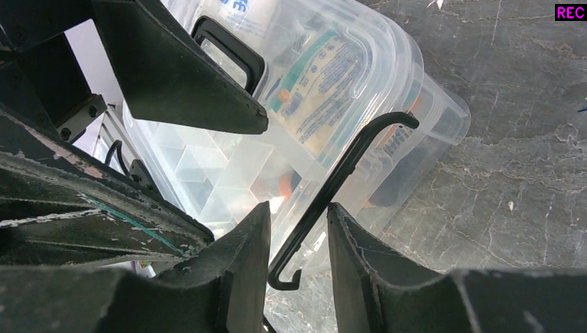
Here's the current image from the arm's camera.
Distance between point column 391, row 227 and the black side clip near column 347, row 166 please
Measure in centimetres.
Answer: Close to 14.1 centimeters.
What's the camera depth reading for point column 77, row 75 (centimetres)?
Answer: Close to 15.8 centimeters.
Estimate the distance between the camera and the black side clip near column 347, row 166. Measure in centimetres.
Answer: 14.1 centimeters, roughly.
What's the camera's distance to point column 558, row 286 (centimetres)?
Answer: About 3.1 centimeters from the camera.
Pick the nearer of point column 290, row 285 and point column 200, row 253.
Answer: Point column 200, row 253 is nearer the lens.
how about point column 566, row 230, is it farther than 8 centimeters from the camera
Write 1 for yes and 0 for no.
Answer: 1
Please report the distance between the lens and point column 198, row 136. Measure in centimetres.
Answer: Depth: 22.6 centimeters.
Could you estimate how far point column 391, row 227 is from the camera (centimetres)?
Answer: About 26.2 centimeters from the camera.
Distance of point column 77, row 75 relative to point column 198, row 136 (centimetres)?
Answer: roughly 8.0 centimeters
